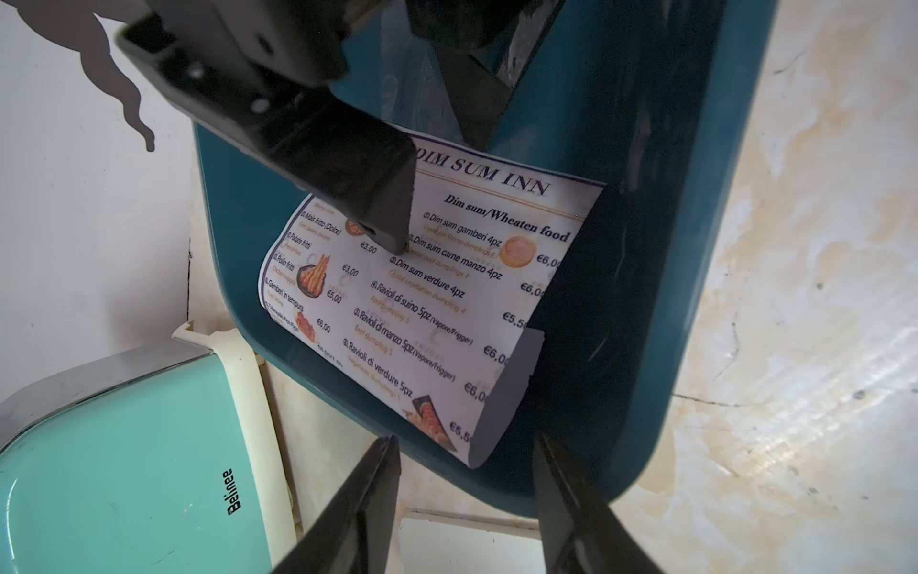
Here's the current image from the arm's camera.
Query: If the frame stays fixed, which way must the picture move to put the dark teal tub seen at 629,110 in the centre, left or right?
Result: left
Query: On a centred gripper, which side is a bumper pad against the dark teal tub seen at 629,110 least needed, left or right?
Result: left
